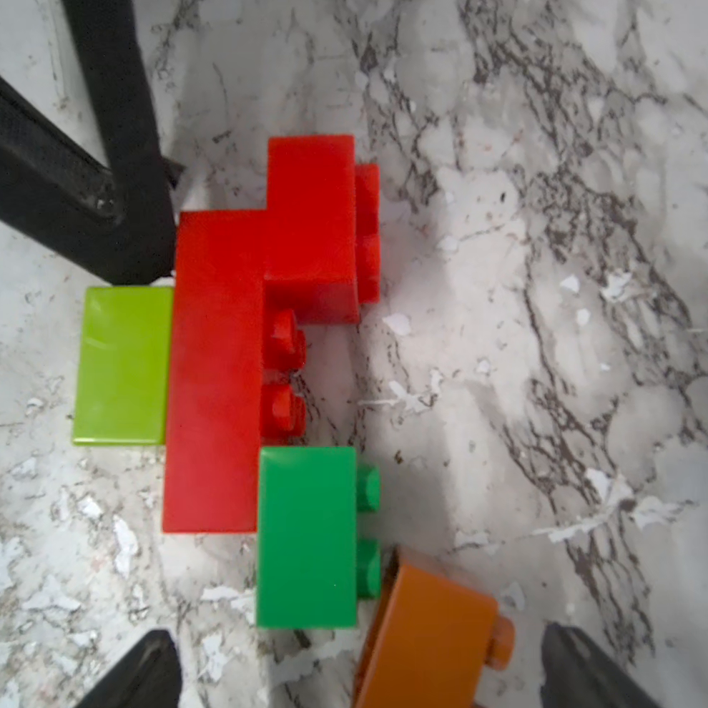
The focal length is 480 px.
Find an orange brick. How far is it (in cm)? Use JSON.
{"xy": [439, 632], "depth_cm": 8.8}
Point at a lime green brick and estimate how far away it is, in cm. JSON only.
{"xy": [129, 313], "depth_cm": 10.0}
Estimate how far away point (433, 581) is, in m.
0.089
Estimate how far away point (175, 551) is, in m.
0.124
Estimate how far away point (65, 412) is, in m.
0.132
